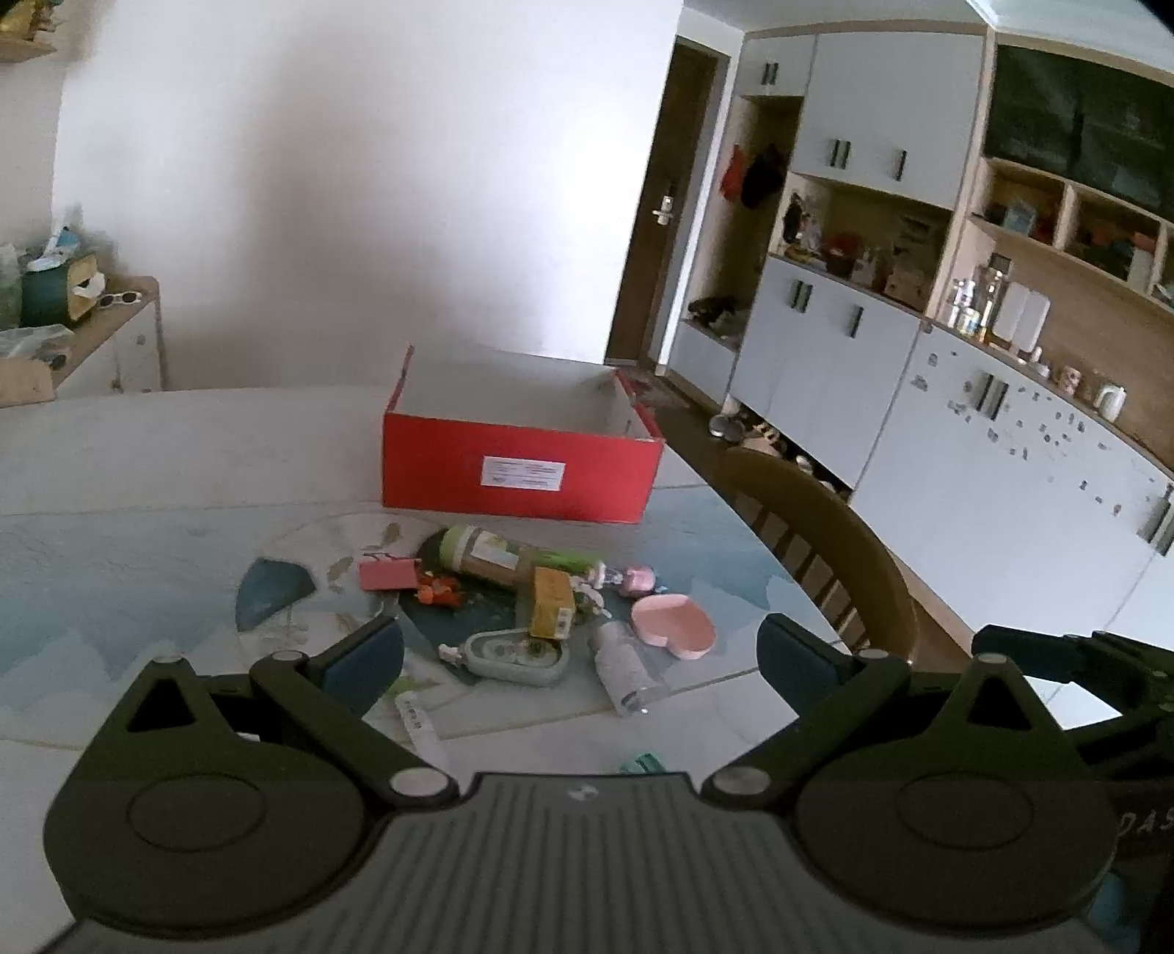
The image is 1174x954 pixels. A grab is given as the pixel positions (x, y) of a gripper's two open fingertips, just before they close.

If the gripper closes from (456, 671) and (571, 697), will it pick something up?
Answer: No

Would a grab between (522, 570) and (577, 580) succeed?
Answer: No

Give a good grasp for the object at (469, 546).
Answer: [[518, 608], [580, 616]]

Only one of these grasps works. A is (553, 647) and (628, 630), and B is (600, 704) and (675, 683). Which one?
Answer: B

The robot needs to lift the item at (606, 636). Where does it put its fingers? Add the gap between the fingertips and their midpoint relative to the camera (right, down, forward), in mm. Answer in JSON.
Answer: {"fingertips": [[572, 669], [685, 681]], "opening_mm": 87, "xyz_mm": [36, 142, 391]}

